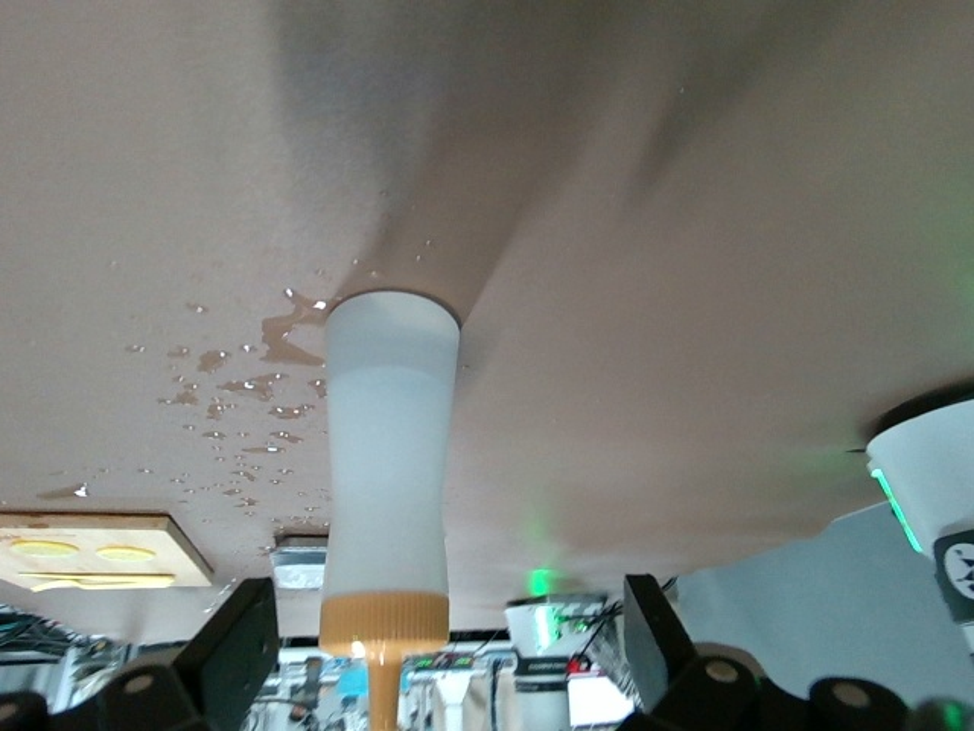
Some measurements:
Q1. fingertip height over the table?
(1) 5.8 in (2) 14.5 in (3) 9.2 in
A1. 1

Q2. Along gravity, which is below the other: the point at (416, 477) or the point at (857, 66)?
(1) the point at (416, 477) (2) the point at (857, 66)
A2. 2

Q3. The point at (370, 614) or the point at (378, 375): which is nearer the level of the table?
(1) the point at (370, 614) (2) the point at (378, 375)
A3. 2

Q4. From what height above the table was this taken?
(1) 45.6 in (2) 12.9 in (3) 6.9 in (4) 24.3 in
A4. 3

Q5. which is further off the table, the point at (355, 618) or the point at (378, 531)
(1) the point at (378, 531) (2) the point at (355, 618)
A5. 2

